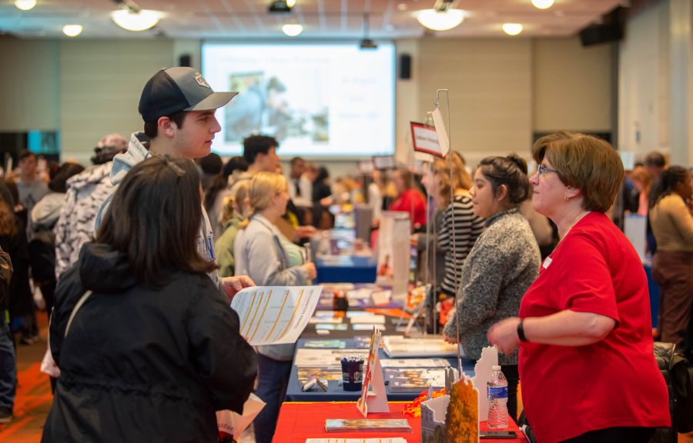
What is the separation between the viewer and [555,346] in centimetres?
199

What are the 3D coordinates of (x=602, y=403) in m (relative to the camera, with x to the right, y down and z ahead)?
(0.59, 0.42, 1.91)

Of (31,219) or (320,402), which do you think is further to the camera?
(31,219)

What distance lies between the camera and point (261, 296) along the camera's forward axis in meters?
2.17

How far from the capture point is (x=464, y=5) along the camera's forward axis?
1230 centimetres

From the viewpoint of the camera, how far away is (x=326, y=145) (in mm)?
16078

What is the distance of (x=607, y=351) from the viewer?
75.6 inches

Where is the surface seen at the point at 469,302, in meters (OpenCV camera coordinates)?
(0.44, 0.29, 3.01)

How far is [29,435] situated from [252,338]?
3022 millimetres

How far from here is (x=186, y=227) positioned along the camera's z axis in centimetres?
164

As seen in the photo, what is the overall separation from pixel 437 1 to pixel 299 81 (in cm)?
440

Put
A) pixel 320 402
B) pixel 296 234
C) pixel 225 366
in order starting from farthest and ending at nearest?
pixel 296 234, pixel 320 402, pixel 225 366

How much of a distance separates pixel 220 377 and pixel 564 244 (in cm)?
87

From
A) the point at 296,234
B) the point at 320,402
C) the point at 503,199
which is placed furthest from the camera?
the point at 296,234

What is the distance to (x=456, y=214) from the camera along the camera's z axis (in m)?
4.46

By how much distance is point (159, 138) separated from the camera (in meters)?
2.18

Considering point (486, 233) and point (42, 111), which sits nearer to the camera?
point (486, 233)

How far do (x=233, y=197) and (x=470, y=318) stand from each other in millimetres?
1969

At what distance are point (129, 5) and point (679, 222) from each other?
349 inches

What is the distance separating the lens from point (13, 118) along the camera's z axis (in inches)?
649

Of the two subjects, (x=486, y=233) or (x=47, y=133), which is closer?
(x=486, y=233)

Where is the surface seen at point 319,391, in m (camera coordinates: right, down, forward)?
(-0.09, 0.57, 2.77)

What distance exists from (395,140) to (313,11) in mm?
3659
